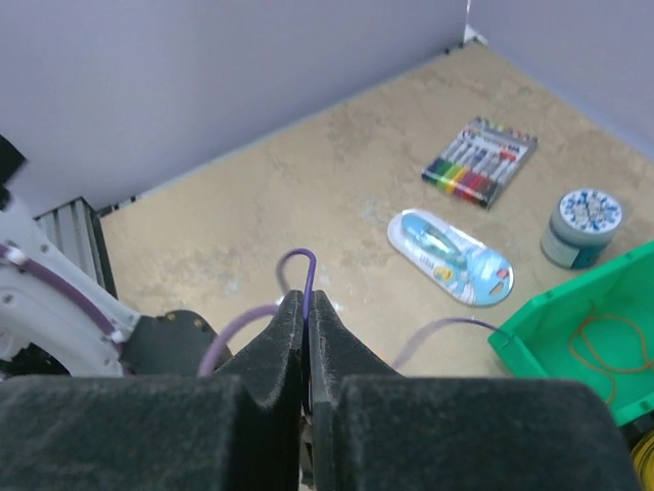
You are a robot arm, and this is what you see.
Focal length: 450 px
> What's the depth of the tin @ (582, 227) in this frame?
approx. 0.464 metres
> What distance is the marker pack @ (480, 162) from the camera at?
approx. 0.611 metres
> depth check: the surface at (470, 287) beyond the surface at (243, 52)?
no
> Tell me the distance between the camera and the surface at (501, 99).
approx. 0.692 metres
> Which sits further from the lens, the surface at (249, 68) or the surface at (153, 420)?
the surface at (249, 68)
